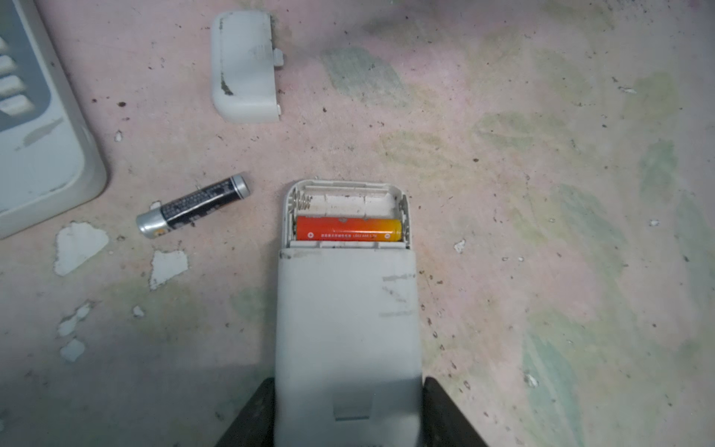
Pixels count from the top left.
the flowered table at (542, 174) vs the white remote control at (346, 329) nearer: the white remote control
pixel (416, 147) vs pixel (144, 224) nearer: pixel (144, 224)
the white cover at (246, 65) vs pixel (460, 100) nearer: the white cover at (246, 65)
pixel (644, 30) vs the black battery at (192, 205) nearer: the black battery at (192, 205)
